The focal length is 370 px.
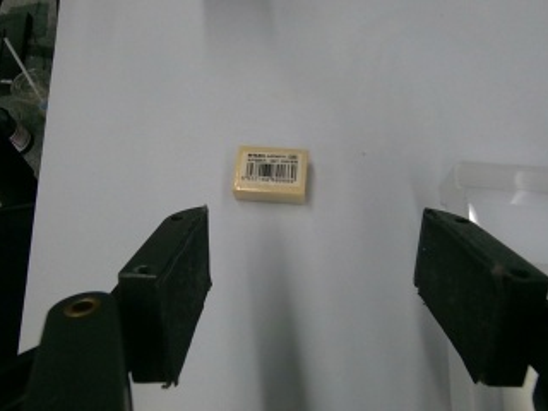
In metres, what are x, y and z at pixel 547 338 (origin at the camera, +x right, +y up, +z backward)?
(0.048, -0.023, -0.064)

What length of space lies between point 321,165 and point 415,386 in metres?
0.102

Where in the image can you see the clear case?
[540, 214]

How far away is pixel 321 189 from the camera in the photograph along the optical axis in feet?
0.575

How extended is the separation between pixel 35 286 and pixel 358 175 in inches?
6.09

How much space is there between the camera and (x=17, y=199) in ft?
1.480

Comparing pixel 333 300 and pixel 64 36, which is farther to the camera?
pixel 64 36

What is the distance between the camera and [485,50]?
0.202 m

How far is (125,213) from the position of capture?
0.576 feet

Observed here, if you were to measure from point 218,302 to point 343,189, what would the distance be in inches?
3.00

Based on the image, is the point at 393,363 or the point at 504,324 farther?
the point at 393,363

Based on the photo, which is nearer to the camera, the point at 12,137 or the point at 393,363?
the point at 393,363

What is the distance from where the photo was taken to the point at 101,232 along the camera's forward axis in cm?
17.3

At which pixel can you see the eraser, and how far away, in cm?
(271, 173), 16.5 cm

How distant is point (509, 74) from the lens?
7.69 inches

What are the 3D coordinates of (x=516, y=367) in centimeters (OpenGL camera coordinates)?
(4.5, -3.0, -6.9)

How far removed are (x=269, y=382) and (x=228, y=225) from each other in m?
0.068

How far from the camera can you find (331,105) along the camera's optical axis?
0.193m

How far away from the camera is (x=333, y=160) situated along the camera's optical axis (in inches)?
7.11
